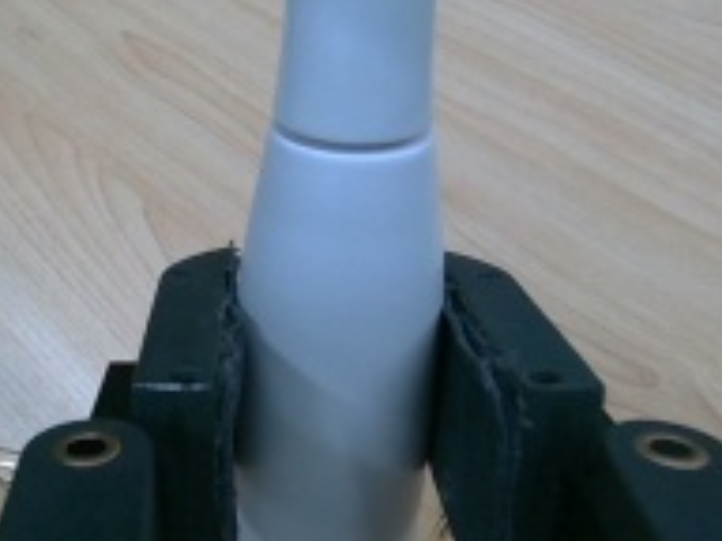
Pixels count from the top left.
How much depth separates the spot at pixel x=426, y=332 from the spot at pixel x=430, y=539, in centimeters? Roughly is fine.
12 cm.
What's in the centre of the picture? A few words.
A smooth, pale, bottle-shaped object
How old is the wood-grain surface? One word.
Unknown
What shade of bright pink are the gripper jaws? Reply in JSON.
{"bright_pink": false, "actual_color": "dark greenish-black"}
Which lies at the greater depth: the white toothbrush-like handle seen at x=347, y=193 or the spot at pixel x=28, y=185?
The spot at pixel x=28, y=185.
